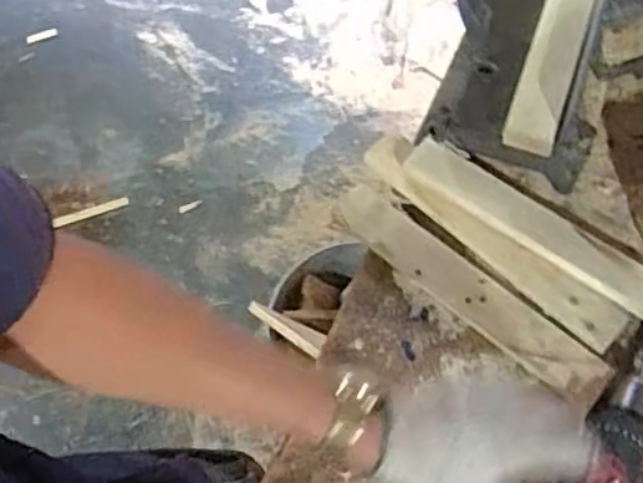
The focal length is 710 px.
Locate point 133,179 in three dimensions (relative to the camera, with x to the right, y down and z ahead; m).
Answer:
(-0.400, -0.132, 1.548)

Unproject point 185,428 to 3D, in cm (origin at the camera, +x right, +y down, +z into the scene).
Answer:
(-13.4, 18.6, 71.6)

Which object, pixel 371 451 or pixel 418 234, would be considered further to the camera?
pixel 418 234

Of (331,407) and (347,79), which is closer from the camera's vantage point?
(331,407)

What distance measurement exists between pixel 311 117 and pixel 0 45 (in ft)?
2.468

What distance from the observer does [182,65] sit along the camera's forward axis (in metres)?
1.634

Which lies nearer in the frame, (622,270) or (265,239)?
(622,270)

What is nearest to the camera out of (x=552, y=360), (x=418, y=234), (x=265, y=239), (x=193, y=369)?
(x=193, y=369)

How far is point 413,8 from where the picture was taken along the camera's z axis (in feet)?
5.226

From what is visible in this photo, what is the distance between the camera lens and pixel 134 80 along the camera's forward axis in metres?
1.627

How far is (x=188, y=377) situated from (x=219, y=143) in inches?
46.20

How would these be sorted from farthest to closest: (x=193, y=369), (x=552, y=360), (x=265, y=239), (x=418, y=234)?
(x=265, y=239), (x=418, y=234), (x=552, y=360), (x=193, y=369)

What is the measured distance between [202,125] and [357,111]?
34.2 centimetres

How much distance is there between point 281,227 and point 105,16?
0.686 metres

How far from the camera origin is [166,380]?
42.8 centimetres

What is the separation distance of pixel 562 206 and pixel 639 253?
0.274ft

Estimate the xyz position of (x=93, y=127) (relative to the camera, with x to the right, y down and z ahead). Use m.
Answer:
(-0.497, -0.249, 1.590)

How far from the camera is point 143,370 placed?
1.402ft

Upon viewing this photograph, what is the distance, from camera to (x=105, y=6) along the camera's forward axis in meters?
1.724

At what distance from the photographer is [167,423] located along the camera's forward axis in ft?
2.354

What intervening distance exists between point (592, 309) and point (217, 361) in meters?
0.353

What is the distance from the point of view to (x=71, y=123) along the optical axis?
1596 mm

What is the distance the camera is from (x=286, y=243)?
145.2 cm
